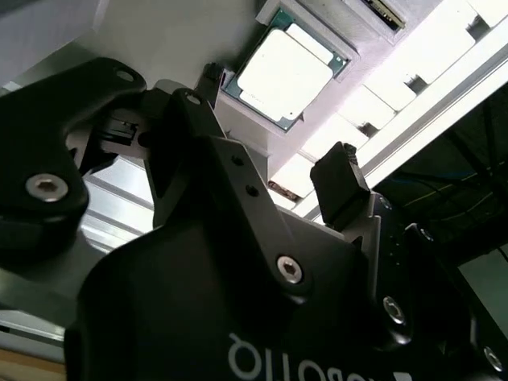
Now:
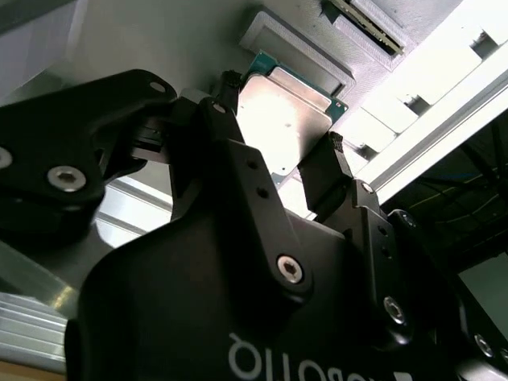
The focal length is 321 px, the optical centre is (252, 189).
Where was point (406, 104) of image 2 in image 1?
[405, 83]
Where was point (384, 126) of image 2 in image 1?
[384, 103]
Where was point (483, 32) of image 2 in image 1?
[477, 16]
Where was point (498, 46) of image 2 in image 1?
[490, 28]
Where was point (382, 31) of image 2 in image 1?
[386, 6]
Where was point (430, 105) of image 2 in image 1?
[427, 85]
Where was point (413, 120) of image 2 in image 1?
[411, 98]
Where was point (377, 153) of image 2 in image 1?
[377, 130]
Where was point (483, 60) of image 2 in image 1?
[476, 41]
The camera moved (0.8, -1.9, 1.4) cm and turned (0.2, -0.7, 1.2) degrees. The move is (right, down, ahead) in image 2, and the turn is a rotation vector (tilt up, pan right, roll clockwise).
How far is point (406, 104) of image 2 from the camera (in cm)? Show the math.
In image 1: (405, 83)
Lens distortion: small
Without the rotation = (405, 83) rotated by (-0.2, 0.7, -1.2) degrees = (407, 80)
Disparity in y = 80 - 104 = -24 px
Pixels from centre = 80 - 189 = -109 px
Depth = (focal length * move down - pixels from centre * move ahead) / disparity = (321 * (-1.9) - (-109) * 1.4) / (-24) = (-609.9 - (-152.6)) / (-24) = -457.3 / (-24) = 19.1 cm
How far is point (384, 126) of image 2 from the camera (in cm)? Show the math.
In image 1: (384, 103)
Lens distortion: small
Without the rotation = (384, 103) rotated by (-0.2, 0.7, -1.2) degrees = (387, 101)
Disparity in y = 101 - 126 = -25 px
Pixels from centre = 101 - 189 = -88 px
Depth = (focal length * move down - pixels from centre * move ahead) / disparity = (321 * (-1.9) - (-88) * 1.4) / (-25) = (-609.9 - (-123.2)) / (-25) = -486.7 / (-25) = 19.5 cm
